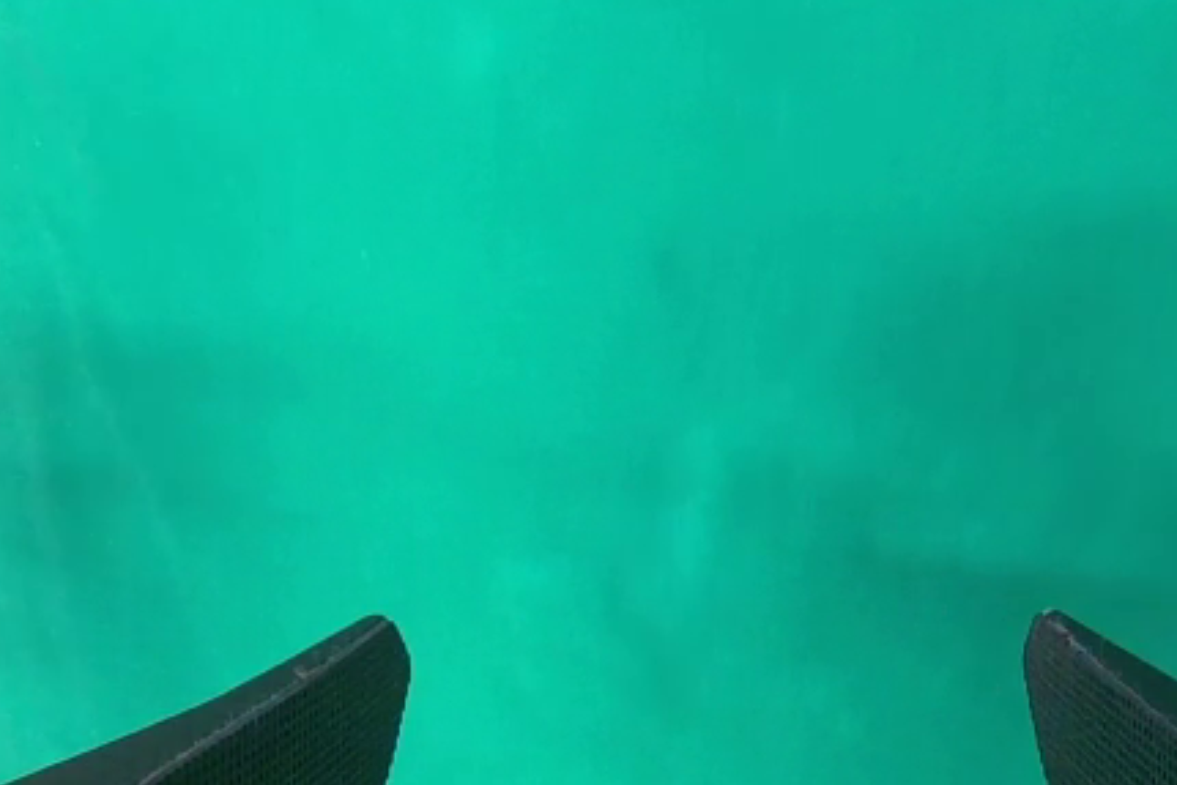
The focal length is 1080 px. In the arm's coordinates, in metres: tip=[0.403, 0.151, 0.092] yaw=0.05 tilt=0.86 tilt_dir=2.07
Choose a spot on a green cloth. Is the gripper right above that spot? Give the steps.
Green cloth: at (723, 272)
Spot straight below the gripper: (875, 560)
Gap right in the picture ~ -0.032 m
Gap up in the picture ~ 0.056 m
Picture right, in the arm's axes = (cos(yaw), sin(yaw)) = (cos(0.05), sin(0.05)) = (0.999, 0.050)
Picture up, in the arm's axes = (-sin(yaw), cos(yaw)) = (-0.050, 0.999)
Move = gap right * picture right + gap up * picture up = -0.032 * (0.999, 0.050) + 0.056 * (-0.050, 0.999) = (-0.035, 0.054) m
New position = tip + move = (0.403, 0.151) + (-0.035, 0.054) = (0.368, 0.205) m
Distance to move = sqrt((-0.035)**2 + 0.054**2) = 0.064 m
Lined up (within 0.02 m)? 0.064 >= 0.02, so no
